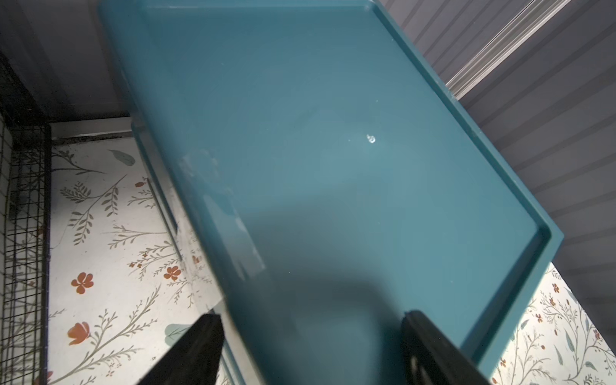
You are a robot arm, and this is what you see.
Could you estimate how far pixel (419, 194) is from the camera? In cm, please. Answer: about 12.6 cm
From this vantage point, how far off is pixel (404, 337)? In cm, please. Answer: about 9.5 cm
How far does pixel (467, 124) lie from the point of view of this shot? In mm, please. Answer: about 165 mm
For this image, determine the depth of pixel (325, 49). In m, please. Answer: about 0.142 m
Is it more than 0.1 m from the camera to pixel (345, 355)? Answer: nope
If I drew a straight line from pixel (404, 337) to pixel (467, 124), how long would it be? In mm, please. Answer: about 134 mm
